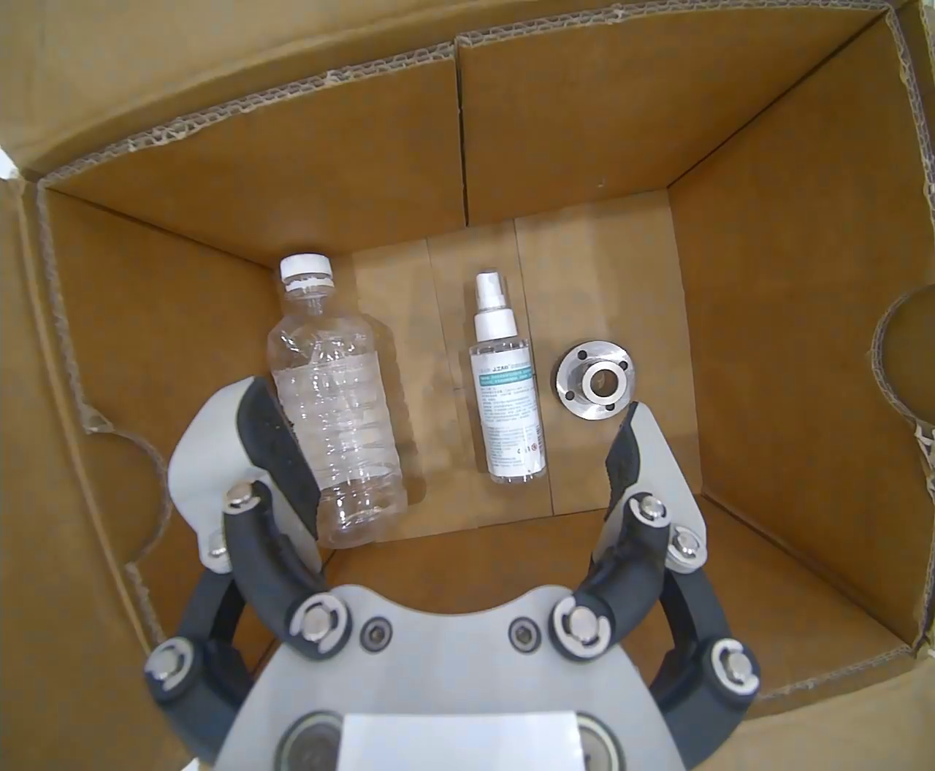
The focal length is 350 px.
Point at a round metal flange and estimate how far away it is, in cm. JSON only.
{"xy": [594, 380], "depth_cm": 24.6}
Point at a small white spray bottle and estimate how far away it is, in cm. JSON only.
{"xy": [504, 395], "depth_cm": 22.2}
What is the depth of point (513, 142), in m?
0.15
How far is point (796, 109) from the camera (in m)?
0.13
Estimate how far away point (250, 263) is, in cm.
22.0
